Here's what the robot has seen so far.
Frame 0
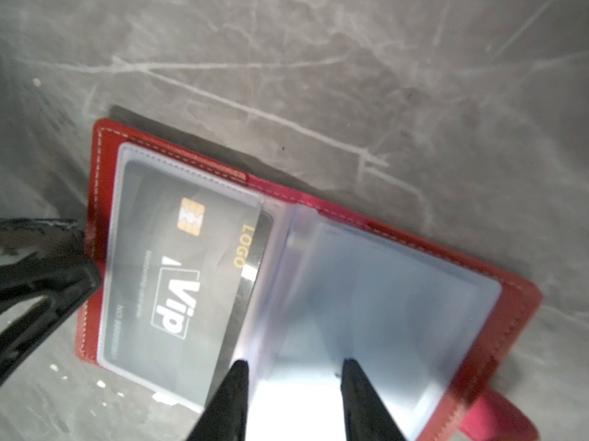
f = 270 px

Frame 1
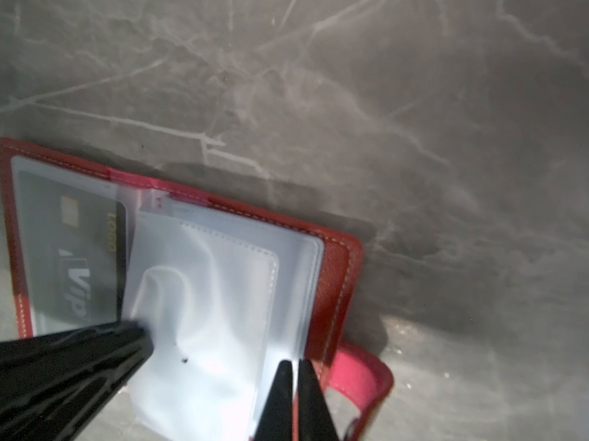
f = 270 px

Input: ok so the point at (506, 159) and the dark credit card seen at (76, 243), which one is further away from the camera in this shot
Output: the dark credit card seen at (76, 243)
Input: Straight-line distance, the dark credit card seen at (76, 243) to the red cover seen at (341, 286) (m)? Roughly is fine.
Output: about 0.11 metres
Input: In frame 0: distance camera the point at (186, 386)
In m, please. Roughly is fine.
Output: about 0.12 metres
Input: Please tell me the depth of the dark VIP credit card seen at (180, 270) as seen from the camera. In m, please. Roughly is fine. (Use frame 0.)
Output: about 0.10 metres
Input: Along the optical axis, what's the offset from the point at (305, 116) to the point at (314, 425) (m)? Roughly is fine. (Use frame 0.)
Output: about 0.03 metres
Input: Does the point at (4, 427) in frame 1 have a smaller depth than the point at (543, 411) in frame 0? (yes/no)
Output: yes
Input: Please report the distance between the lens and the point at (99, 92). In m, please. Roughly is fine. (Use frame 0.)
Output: about 0.10 metres
